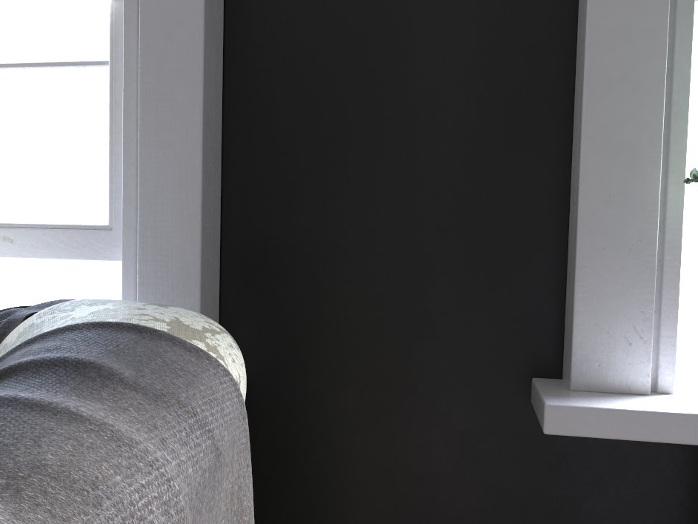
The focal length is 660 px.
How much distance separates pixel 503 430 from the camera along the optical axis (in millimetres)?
1711

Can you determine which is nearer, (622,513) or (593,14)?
(593,14)

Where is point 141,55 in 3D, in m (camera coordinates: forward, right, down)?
(1.73, -0.54, -0.54)

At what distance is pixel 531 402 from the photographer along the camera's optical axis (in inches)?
66.2

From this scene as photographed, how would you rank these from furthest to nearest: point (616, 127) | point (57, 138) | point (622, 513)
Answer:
point (57, 138)
point (622, 513)
point (616, 127)

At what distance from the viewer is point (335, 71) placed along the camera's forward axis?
1778 millimetres

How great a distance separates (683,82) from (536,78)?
13.3 inches

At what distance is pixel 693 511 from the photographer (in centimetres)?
163

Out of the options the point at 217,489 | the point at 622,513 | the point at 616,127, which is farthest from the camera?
the point at 622,513

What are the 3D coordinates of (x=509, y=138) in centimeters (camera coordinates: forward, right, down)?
(170, 41, -32)

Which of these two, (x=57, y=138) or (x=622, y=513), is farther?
(x=57, y=138)

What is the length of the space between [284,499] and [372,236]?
2.54 feet

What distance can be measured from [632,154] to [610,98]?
14 cm

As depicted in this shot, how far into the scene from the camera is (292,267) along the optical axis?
5.93 ft

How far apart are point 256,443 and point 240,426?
1.08 meters

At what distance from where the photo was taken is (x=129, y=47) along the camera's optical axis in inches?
69.5

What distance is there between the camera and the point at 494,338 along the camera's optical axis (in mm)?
1712

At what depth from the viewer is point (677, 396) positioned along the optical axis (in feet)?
4.95

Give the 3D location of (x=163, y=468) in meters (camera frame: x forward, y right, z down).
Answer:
(0.60, -0.17, 0.19)

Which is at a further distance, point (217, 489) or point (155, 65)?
point (155, 65)

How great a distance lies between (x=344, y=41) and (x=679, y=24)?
0.81m

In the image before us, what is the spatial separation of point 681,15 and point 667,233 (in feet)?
1.63

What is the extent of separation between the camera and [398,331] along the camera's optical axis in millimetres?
1757
